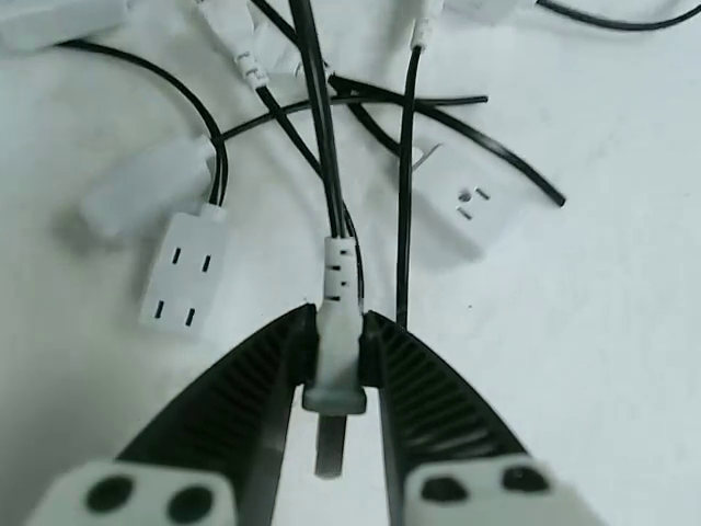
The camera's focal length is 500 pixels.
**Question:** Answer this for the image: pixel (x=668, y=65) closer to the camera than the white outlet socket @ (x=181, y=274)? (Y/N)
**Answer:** N

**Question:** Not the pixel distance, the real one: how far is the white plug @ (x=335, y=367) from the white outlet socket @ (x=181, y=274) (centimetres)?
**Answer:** 9.5 centimetres

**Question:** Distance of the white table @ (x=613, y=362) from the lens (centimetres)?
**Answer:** 22.6 centimetres

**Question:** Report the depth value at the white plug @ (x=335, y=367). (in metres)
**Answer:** 0.125 metres

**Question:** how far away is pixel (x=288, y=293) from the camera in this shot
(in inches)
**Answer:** 8.5 inches

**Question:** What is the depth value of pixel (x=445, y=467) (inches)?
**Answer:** 3.1 inches

